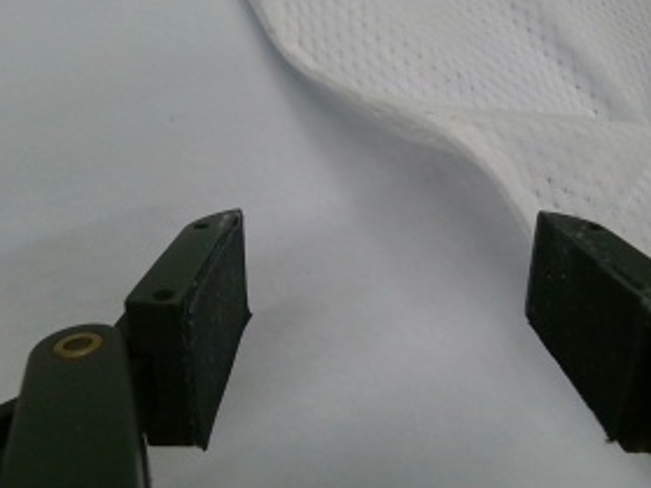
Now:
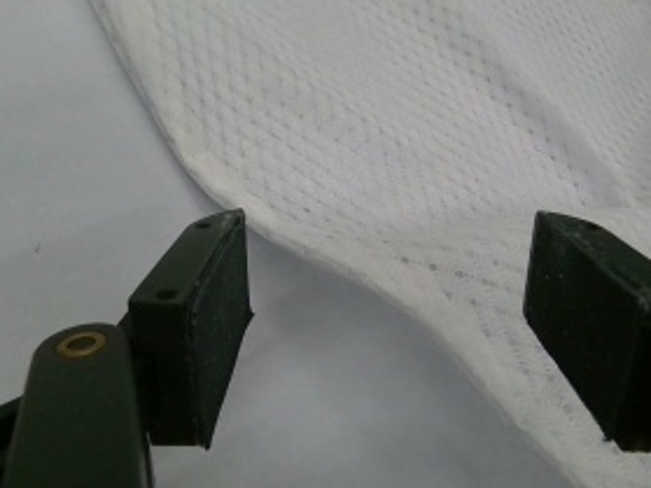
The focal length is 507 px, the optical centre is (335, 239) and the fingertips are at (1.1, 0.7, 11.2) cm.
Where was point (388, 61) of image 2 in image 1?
[456, 11]
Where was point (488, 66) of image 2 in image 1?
[544, 26]
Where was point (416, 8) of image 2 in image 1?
out of view
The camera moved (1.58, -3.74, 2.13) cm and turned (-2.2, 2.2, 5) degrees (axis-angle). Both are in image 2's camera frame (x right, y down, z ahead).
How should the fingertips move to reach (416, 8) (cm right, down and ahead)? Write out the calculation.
In image 1: out of view, so can't triangulate
Estimated depth ≈ 20.9 cm
Right of the camera = (x - centre x) × depth / focal length = (416 - 335) × 20.9 / 507 = 3.3 cm
Down from the camera = (y - centre y) × depth / focal length = (8 - 239) × 20.9 / 507 = -9.5 cm
From the fingertips = (right, down, depth) - fingertips = (3.3, -9.5, 20.9) - (1.1, 0.7, 11.2) = (2.2, -10.2, 9.7) cm
If I closed now, would that point be between the fingertips? no
